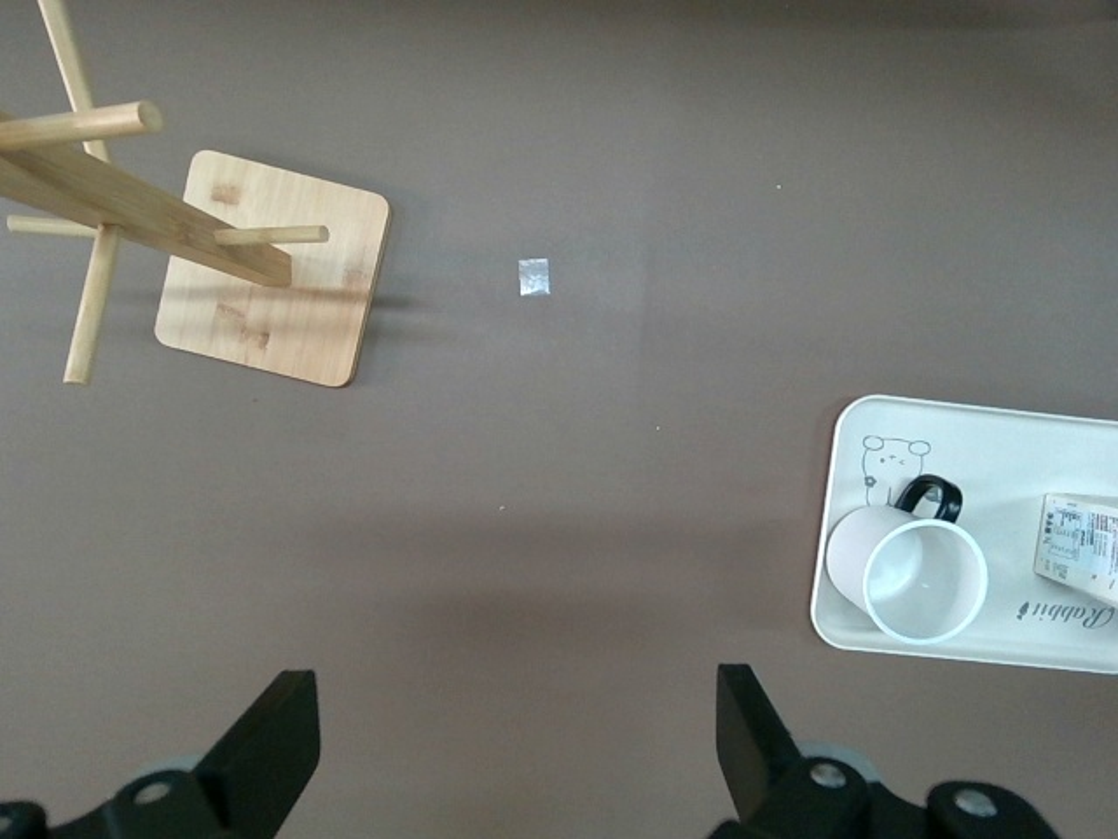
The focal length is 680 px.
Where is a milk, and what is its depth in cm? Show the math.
Pixel: (1080, 544)
Edge pixels: (1076, 495), (1076, 588)
Apparent span = 588 − 495 = 93 px
Physical span ≈ 7.5 cm
Distance from the camera = focal length × physical span ÷ apparent span = 680 × 7.5 ÷ 93 = 54.8 cm
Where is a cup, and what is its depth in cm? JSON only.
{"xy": [923, 577], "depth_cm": 57.6}
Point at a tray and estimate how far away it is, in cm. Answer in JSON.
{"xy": [844, 486], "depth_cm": 57.6}
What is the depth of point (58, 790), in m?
0.574
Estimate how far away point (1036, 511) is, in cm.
58.4
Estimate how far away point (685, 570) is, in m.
0.577
